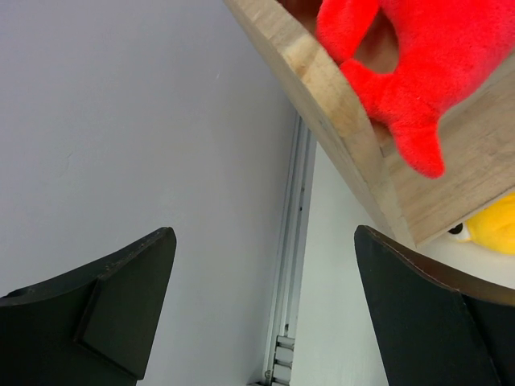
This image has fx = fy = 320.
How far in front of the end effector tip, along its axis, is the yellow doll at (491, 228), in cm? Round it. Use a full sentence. Depth-wise, along the approach, the yellow doll at (491, 228) lies in front of the fingers by 15 cm.
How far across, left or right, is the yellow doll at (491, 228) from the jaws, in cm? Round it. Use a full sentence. The TCP must translate sideways to align with the yellow doll at (491, 228), by 30 cm to the right.
